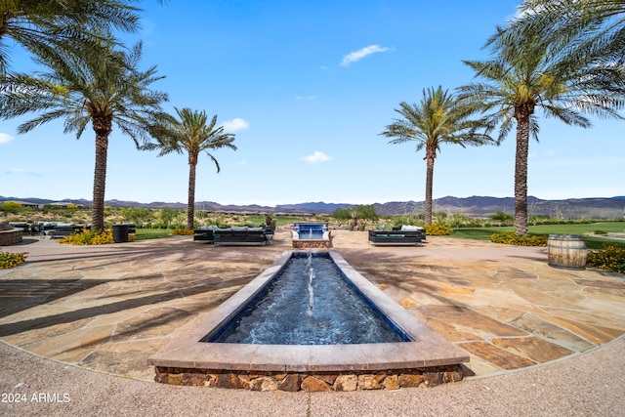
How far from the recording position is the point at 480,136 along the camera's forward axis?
19.2 m

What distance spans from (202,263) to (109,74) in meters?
7.00

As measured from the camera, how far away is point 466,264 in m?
8.47

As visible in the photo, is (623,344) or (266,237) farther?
(266,237)

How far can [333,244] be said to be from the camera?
43.7 ft

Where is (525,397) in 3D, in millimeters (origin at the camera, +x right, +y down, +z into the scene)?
(1735, 1541, 2387)

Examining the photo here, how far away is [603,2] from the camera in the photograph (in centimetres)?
770

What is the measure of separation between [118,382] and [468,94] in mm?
17828

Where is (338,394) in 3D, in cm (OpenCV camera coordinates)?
(21, 153, 242)

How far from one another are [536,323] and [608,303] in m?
2.21

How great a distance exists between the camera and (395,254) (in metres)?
10.5

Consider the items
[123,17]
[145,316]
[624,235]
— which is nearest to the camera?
[145,316]

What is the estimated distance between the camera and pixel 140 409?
7.27 feet

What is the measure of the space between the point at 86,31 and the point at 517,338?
12.1m

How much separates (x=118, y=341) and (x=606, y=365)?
5180mm

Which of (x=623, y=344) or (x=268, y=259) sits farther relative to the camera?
(x=268, y=259)

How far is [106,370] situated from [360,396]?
92.7 inches

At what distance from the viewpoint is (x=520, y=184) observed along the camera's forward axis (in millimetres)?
14727

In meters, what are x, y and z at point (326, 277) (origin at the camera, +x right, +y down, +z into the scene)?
(0.34, 1.65, 6.97)

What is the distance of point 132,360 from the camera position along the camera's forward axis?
2.92 m

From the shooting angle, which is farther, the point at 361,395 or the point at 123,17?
the point at 123,17

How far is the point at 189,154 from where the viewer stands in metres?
19.5

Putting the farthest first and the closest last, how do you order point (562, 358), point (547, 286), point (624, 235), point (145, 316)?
point (624, 235) → point (547, 286) → point (145, 316) → point (562, 358)
